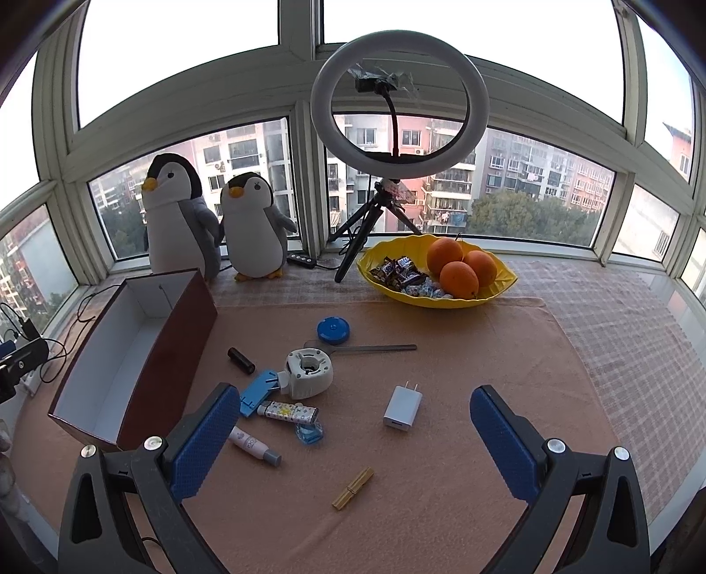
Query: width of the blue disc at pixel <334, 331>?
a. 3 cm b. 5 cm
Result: b
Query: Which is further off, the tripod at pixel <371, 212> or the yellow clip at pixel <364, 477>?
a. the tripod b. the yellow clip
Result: a
